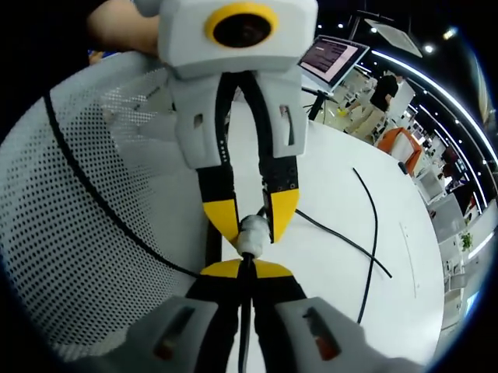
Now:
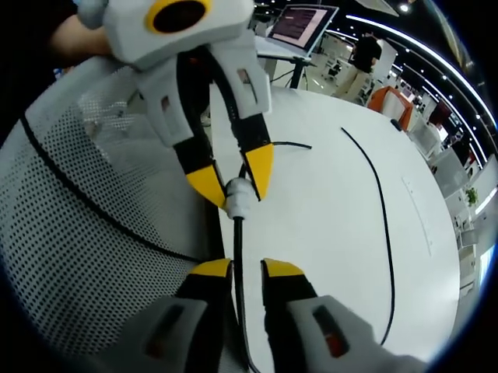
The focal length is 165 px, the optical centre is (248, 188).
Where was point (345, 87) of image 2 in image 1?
[359, 123]
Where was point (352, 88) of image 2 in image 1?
[365, 124]
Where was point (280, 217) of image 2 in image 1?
[282, 249]
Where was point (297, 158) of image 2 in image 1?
[306, 194]
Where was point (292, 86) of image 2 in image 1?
[310, 117]
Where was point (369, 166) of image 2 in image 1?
[371, 209]
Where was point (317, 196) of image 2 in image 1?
[319, 233]
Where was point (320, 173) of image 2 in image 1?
[325, 212]
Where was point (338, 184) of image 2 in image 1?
[340, 224]
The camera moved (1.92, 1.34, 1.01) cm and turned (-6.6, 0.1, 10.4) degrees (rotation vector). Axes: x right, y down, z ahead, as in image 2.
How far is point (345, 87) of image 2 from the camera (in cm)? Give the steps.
Match in image 1: (359, 123)
Lens distortion: too large to triangulate
Depth by eye ≈ 230.8 cm
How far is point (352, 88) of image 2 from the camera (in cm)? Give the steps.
Match in image 1: (365, 124)
Lens distortion: too large to triangulate
Depth by eye ≈ 217.0 cm
